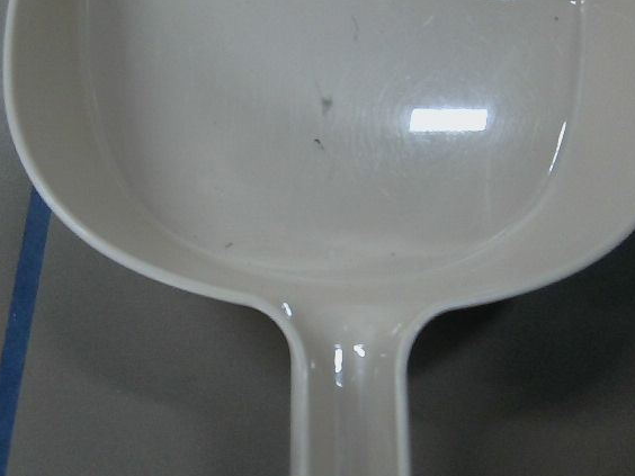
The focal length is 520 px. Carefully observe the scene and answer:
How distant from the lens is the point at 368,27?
215 millimetres

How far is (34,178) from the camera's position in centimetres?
15.9

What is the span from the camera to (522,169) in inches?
8.10

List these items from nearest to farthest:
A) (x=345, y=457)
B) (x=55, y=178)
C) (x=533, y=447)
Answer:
(x=345, y=457) → (x=55, y=178) → (x=533, y=447)

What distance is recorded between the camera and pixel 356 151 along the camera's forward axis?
0.679 ft

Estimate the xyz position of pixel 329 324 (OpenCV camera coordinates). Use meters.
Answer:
(0.003, 0.024, 0.147)

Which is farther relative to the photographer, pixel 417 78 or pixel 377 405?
pixel 417 78

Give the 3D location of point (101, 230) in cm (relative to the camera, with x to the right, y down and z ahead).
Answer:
(-6.7, -0.2, 16.3)

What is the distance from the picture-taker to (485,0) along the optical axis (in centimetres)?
21.6

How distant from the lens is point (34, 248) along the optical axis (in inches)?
8.33

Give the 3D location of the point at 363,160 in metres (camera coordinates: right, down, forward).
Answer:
(0.018, -0.031, 0.206)

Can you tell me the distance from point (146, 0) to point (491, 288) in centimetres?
17.7

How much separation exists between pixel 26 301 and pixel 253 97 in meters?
0.123

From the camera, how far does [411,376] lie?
0.658 ft

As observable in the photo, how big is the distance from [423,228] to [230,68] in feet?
0.332

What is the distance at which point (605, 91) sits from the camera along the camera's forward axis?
0.198 metres

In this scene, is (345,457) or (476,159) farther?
(476,159)

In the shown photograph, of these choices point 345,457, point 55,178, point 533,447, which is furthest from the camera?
point 533,447

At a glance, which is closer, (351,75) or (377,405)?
(377,405)

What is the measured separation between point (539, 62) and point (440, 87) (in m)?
0.042

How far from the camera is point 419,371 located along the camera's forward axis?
20.1cm

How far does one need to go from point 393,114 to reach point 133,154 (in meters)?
0.104

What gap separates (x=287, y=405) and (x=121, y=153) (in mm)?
117
